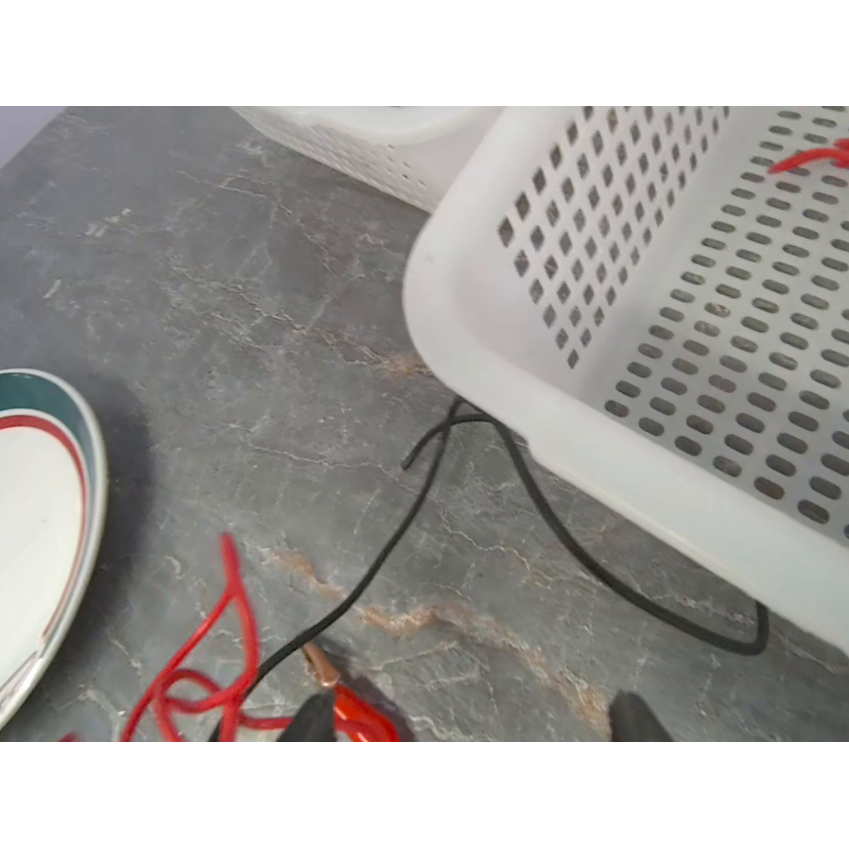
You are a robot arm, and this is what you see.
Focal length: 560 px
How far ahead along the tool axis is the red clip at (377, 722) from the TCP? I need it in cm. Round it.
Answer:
8 cm
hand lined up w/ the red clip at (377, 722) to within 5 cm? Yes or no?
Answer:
No
